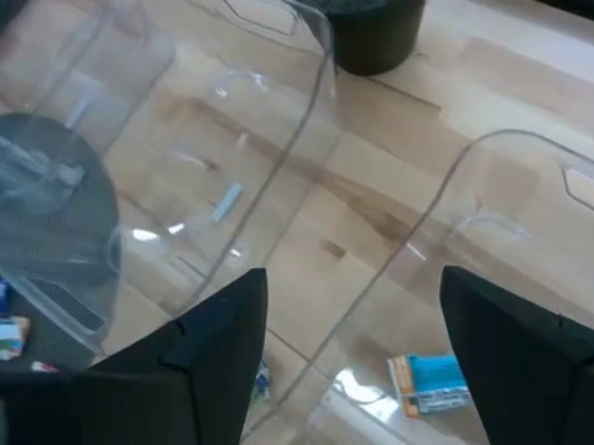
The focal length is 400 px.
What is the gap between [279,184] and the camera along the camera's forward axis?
13.98 inches

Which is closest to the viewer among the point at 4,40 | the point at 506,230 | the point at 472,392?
the point at 472,392

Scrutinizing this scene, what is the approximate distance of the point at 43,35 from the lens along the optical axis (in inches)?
19.68

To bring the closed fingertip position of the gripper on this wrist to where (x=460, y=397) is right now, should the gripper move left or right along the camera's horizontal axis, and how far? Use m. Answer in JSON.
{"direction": "right", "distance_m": 0.089}

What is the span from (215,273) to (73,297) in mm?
141

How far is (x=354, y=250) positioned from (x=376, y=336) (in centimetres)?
6.9

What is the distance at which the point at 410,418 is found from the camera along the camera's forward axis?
276mm

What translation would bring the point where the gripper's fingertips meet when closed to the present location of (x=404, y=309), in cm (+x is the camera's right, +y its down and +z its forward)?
(6.2, 4.8, 18.9)

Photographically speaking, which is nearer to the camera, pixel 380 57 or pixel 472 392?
pixel 472 392

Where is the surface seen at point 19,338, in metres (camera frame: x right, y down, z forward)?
(-0.249, 0.104, 0.379)

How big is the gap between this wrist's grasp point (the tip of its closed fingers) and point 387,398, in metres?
0.212

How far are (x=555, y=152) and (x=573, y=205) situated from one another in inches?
1.74

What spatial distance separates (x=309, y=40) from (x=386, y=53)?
0.095 m

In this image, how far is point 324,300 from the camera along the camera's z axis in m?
0.317

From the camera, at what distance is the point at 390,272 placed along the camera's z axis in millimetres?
308

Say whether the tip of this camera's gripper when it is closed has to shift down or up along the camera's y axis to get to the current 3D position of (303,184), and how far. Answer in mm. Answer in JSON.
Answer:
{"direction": "up", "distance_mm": 50}

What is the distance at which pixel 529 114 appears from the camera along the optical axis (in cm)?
30.8

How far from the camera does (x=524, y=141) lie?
304 mm

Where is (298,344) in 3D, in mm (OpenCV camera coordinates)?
(2, 94, 313)

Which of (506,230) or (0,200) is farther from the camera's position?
(0,200)

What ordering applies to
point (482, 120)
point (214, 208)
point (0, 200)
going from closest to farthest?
point (482, 120) → point (214, 208) → point (0, 200)

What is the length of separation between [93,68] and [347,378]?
42.1 cm

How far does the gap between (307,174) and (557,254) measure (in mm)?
203

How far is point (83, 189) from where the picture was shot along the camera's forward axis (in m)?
0.414

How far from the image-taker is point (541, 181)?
29.2 centimetres

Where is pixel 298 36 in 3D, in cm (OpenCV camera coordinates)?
(0.3, -18.2, 39.2)
